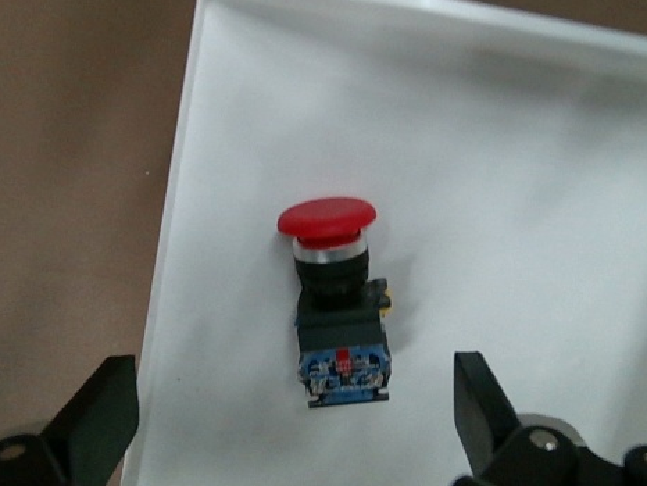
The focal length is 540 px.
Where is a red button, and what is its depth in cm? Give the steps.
Pixel: (322, 222)
Edge pixels: (278, 222), (371, 222)
Apparent size = 371 - 278 = 93 px
Real size ~ 4.7 cm
Depth = focal length * real size / apparent size = 540 * 4.7 / 93 = 27.3 cm
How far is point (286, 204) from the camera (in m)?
0.289
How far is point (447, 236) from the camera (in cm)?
31.2
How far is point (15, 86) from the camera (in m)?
0.367
